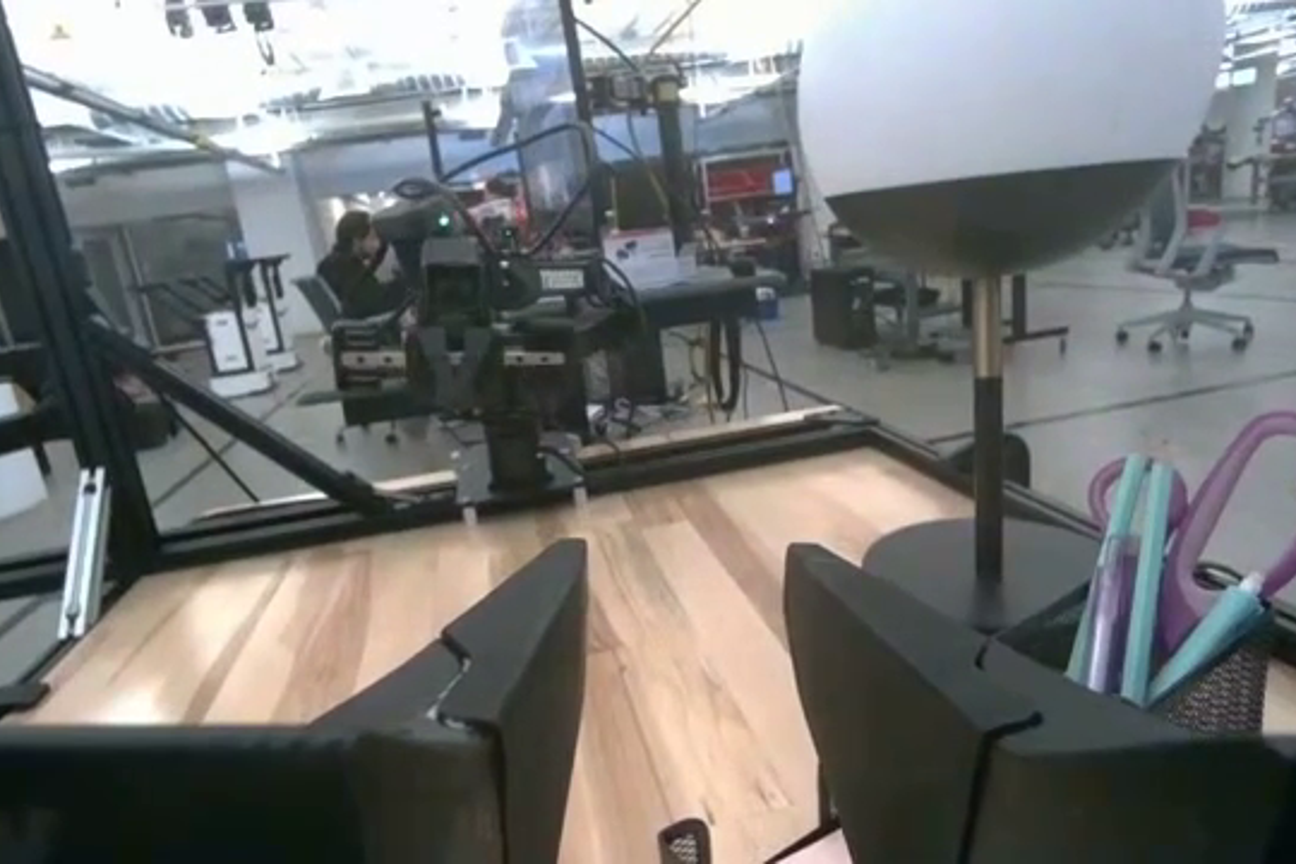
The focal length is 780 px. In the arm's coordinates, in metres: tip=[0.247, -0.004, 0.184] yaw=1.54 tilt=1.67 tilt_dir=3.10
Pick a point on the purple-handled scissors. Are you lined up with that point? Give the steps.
Purple-handled scissors: at (1196, 514)
Spot straight below the gripper: below the picture
Offset right in the picture: about 0.200 m
Offset up in the picture: about 0.170 m
Picture right, in the arm's axes = (cos(yaw), sin(yaw)) = (cos(1.54), sin(1.54)) = (0.031, 1.000)
Picture up, in the arm's axes = (-sin(yaw), cos(yaw)) = (-1.000, 0.031)
Move = offset right * picture right + offset up * picture up = 0.200 * (0.031, 1.000) + 0.170 * (-1.000, 0.031) = (-0.164, 0.205) m
Target = tip + move = (0.247, -0.004) + (-0.164, 0.205) = (0.083, 0.201) m
Distance to move = sqrt((-0.164)^2 + 0.205^2) = 0.263 m
Lined up (within 0.02 m)? 0.263 >= 0.02, so no
